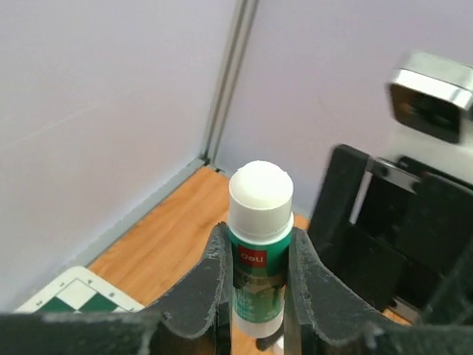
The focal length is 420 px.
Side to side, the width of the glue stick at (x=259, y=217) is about 1.6 cm.
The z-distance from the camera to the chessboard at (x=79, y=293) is 55.9 cm.
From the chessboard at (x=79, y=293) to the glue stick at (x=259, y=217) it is 53.3 cm.
